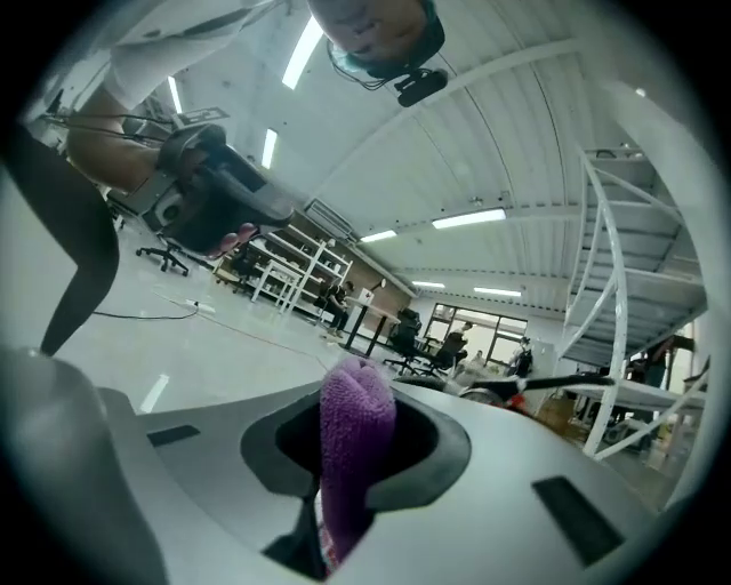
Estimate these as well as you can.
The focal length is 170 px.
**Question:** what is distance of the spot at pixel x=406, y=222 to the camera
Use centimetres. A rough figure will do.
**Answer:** 354 cm

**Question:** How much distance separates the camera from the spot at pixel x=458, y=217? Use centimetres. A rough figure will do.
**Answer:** 228 cm

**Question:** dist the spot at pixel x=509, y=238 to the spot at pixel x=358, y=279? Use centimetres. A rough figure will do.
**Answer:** 421 cm

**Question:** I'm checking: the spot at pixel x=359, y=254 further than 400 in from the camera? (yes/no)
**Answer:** No

